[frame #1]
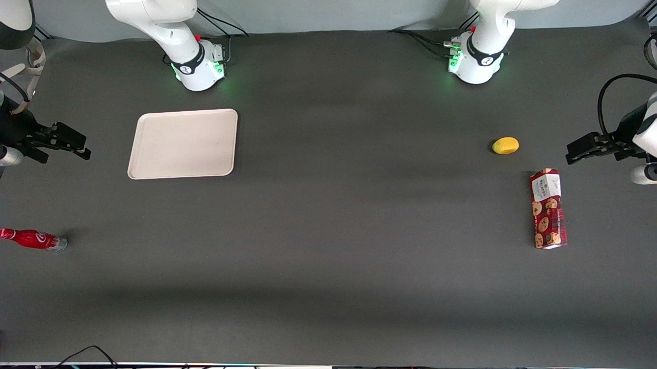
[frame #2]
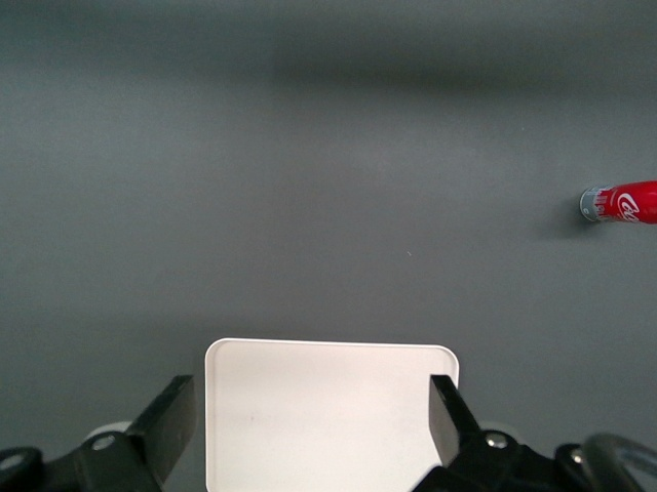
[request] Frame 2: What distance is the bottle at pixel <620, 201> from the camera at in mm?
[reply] 493
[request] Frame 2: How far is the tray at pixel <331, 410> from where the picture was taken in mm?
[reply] 599
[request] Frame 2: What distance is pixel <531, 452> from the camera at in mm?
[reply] 99
